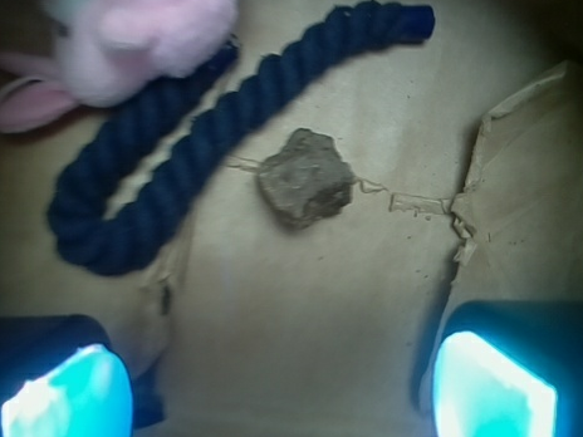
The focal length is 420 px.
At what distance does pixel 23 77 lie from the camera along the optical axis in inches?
5.21

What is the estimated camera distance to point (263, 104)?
139 millimetres

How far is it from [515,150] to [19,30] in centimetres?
19.2

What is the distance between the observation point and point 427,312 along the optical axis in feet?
0.549

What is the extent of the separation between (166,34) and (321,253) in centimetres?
9.4

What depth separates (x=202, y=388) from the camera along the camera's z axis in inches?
6.14

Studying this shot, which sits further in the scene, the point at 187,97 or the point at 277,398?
the point at 277,398

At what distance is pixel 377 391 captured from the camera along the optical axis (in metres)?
0.165

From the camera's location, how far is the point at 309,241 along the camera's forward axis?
0.161 meters

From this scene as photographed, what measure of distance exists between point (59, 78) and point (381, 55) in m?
0.117

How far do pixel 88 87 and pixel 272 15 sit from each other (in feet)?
0.241

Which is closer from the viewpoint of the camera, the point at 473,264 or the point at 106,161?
the point at 106,161

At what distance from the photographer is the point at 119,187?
14.3 centimetres

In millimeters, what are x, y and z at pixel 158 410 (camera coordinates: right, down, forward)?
(-49, 72, 152)

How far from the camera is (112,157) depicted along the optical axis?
0.132m

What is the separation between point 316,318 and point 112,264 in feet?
0.255

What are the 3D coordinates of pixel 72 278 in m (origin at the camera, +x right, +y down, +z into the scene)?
(-0.079, 0.022, 0.143)

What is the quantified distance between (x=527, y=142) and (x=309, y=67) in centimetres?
9.0

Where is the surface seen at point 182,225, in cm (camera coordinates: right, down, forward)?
(-3.8, 0.3, 14.4)

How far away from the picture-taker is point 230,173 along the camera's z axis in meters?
0.154

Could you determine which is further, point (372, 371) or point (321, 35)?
point (372, 371)
